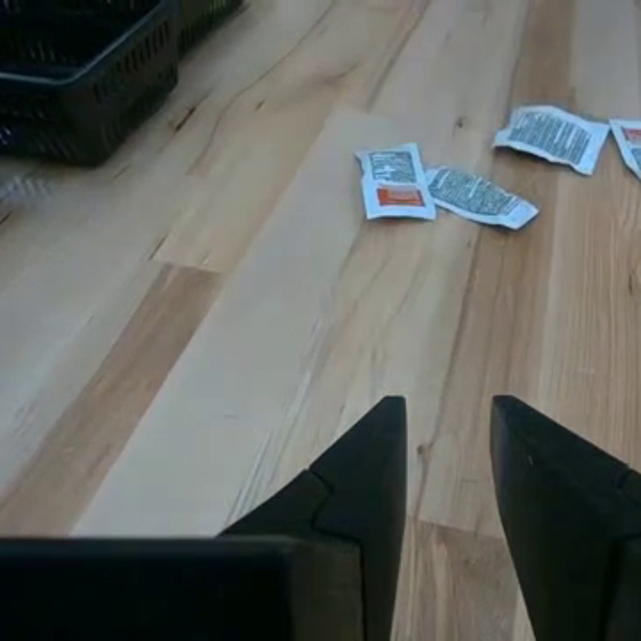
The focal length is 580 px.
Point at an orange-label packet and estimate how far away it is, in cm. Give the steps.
Pixel: (397, 196)
Edges: (362, 190), (427, 180)
Apparent size = √((427 − 362)² + (190 − 180)²) = 66 px
True size ≈ 3.4 cm
Distance = focal length × true size ÷ apparent size = 580 × 3.4 ÷ 66 = 29.9 cm
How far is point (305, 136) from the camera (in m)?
0.320
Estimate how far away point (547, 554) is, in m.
0.077
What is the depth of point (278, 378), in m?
0.212
